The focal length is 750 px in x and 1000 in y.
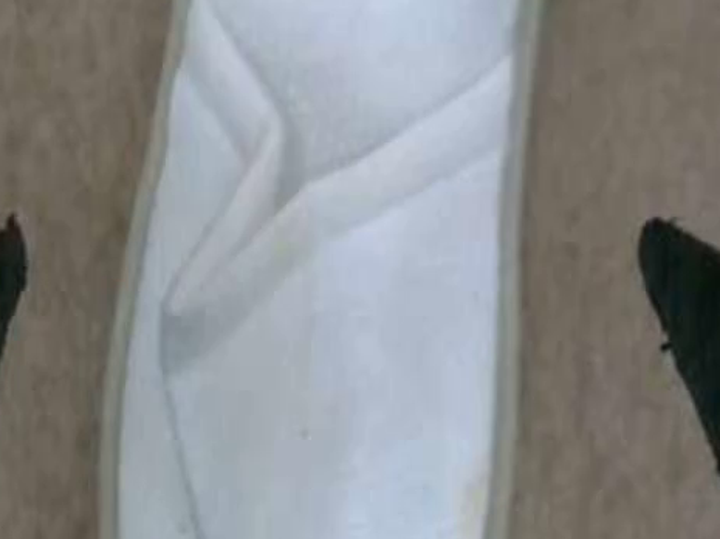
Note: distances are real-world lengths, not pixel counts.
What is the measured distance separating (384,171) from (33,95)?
0.321ft

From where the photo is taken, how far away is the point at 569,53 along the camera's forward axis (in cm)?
18.6

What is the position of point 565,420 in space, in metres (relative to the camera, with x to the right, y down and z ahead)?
(0.052, 0.029, 0.197)

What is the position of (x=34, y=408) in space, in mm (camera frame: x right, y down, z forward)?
(-94, 30, 206)

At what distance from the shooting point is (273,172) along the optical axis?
17.9cm

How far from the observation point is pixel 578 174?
0.190 metres

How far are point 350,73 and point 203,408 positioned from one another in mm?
72

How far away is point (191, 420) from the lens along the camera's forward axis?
18.5cm

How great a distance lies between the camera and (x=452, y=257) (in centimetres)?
18.5

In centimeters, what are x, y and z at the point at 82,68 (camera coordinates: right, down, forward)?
(-7.5, -4.1, 19.3)

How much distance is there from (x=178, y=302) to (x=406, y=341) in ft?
0.187

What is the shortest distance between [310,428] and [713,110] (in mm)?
112

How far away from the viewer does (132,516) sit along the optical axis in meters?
0.197

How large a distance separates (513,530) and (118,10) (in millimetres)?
147

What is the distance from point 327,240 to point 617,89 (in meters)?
0.075

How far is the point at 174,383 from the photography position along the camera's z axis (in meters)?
0.184

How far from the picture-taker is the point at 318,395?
0.603ft

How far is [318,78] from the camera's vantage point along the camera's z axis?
7.01 inches
